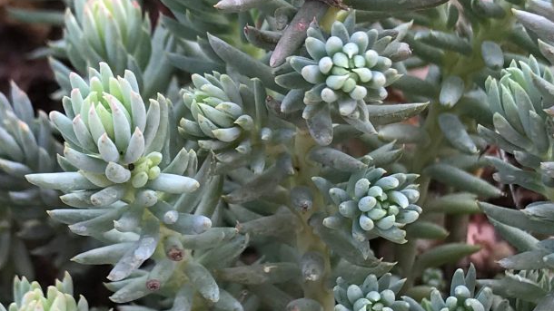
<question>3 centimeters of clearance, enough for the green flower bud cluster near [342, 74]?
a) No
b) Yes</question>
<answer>b)</answer>
